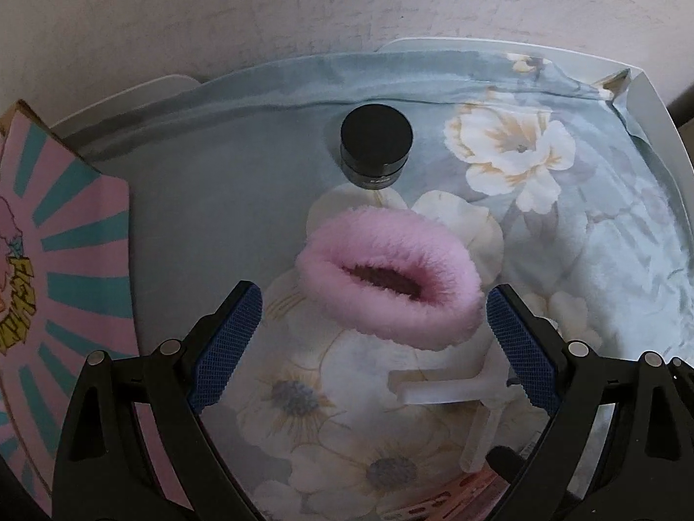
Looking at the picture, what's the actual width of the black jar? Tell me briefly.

Around 0.034 m, I'd say.

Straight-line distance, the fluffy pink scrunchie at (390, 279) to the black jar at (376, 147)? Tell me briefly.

~0.063 m

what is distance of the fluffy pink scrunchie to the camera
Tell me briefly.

Estimated at 0.131 m.

